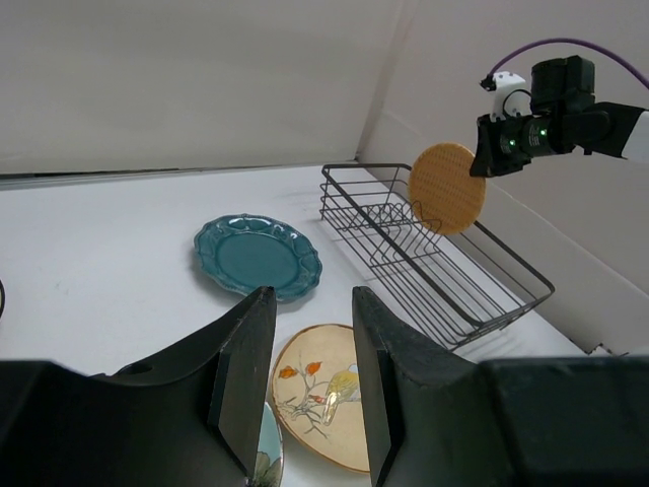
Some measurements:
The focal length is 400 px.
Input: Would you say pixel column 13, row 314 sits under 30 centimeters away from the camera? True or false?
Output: false
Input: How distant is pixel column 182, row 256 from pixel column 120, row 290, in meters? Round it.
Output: about 0.11 meters
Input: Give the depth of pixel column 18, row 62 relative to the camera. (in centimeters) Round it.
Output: about 54 centimeters
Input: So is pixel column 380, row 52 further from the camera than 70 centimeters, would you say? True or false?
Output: true
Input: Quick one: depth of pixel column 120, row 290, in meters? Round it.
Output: about 0.52 meters
